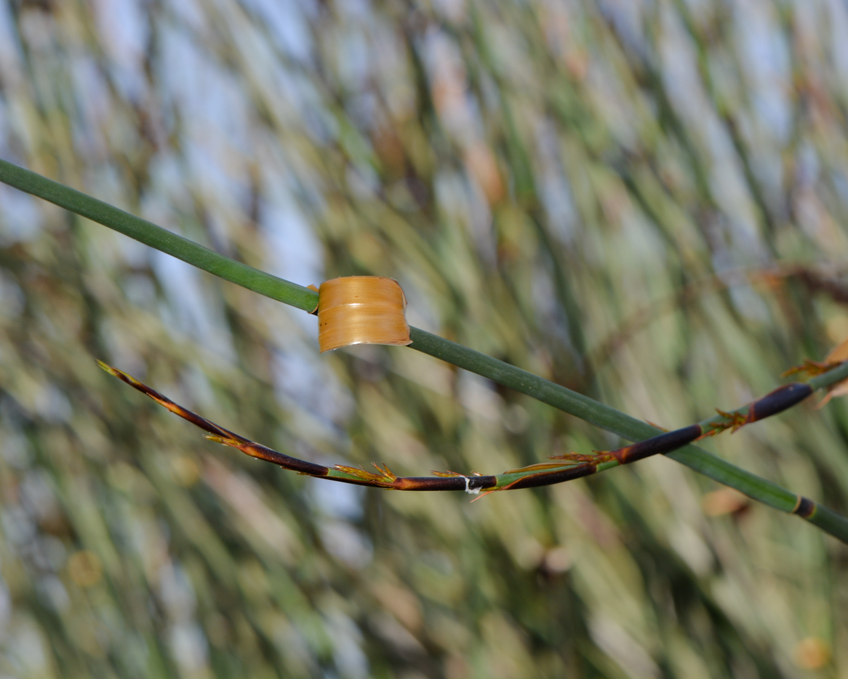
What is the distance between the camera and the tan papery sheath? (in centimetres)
15.4 cm
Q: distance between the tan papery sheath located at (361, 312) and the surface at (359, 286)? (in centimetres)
0.4 cm
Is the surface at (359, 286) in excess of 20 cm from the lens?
no
